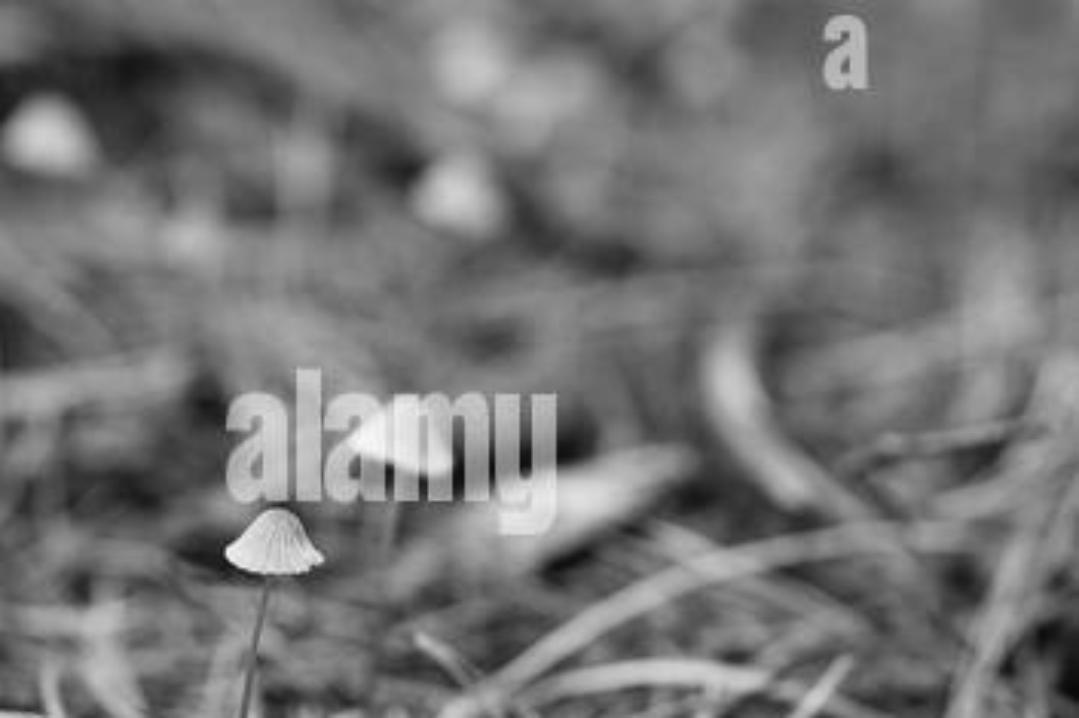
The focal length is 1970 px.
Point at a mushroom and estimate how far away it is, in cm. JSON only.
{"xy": [267, 563], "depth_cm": 27.5}
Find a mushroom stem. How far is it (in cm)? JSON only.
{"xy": [246, 707], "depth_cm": 27.3}
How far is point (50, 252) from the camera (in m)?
0.489
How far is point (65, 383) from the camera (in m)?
0.439
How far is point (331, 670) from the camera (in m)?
0.364
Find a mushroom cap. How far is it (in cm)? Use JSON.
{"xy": [405, 438], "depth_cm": 33.7}
